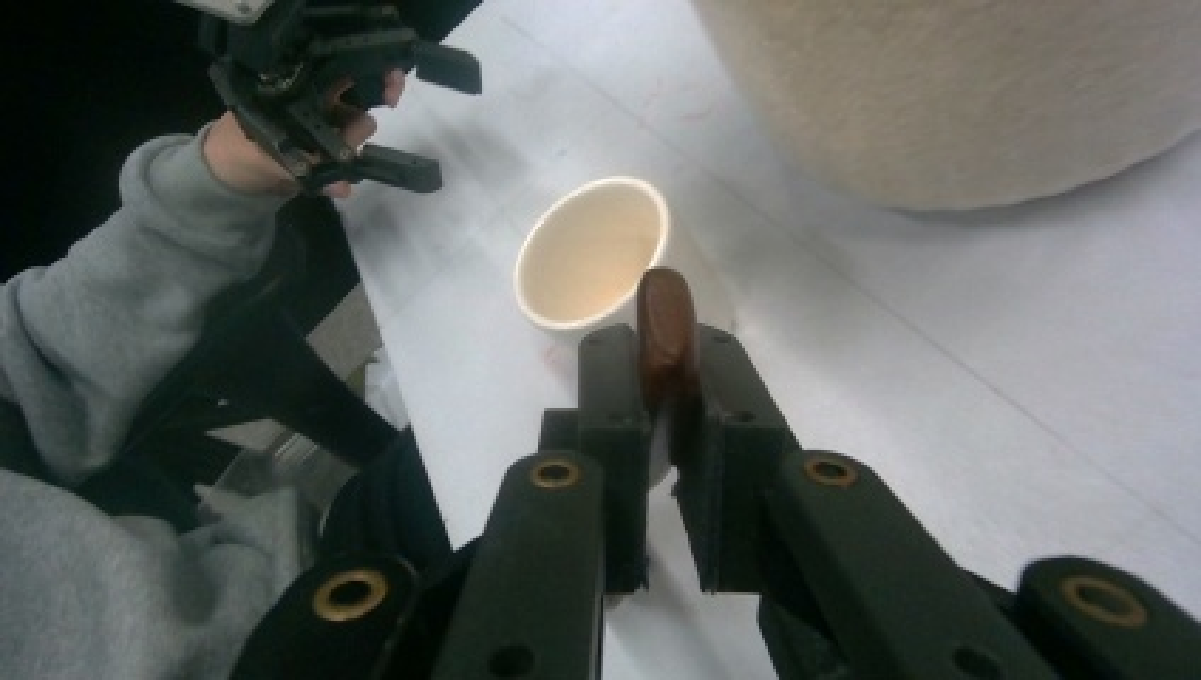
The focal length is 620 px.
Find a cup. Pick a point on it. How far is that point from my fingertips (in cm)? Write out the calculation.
Where the fingertips would meet: at (648, 375), depth: about 11.2 cm
Cup: at (607, 233), depth: about 24.1 cm
Ahead = object depth - fingertip depth = 24.1 - 11.2 = 12.9 cm
Right of the fingertips: about -0.6 cm
Down from the fingertips: about -4.8 cm
Distance = sqrt(ahead^2 + right^2 + down^2) = sqrt(12.9^2 + (-0.6)^2 + (-4.8)^2) = 13.8 cm
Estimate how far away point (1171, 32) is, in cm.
14.1
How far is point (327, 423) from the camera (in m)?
0.558
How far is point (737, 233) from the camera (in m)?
0.272
